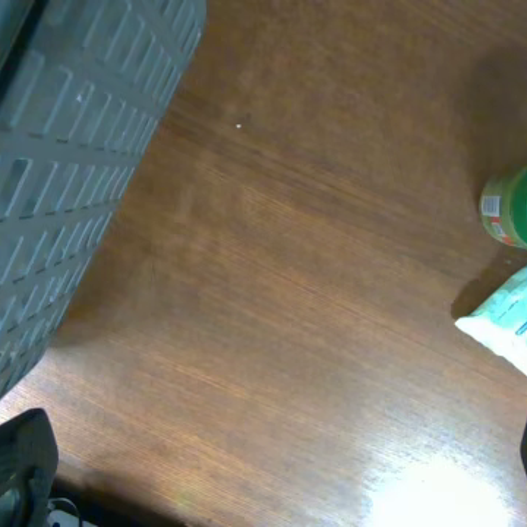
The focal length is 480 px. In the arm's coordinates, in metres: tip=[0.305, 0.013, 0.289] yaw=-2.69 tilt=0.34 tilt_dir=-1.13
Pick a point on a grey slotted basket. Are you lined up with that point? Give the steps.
Grey slotted basket: at (9, 188)
Going straight down, the gripper lands at: (291, 264)
Gap right in the picture: about -0.109 m
Gap up in the picture: about 0.053 m
Picture right, in the arm's axes = (cos(yaw), sin(yaw)) = (cos(-2.69), sin(-2.69)) = (-0.900, -0.436)
Picture up, in the arm's axes = (-sin(yaw), cos(yaw)) = (0.436, -0.900)
Move = gap right * picture right + gap up * picture up = -0.109 * (-0.900, -0.436) + 0.053 * (0.436, -0.900) = (0.121, 0.000) m
New position = tip + move = (0.305, 0.013) + (0.121, 0.000) = (0.426, 0.013) m
Length of the move = sqrt(0.121^2 + 0.000^2) = 0.121 m
Lined up (within 0.02 m)? 0.121 >= 0.02, so no
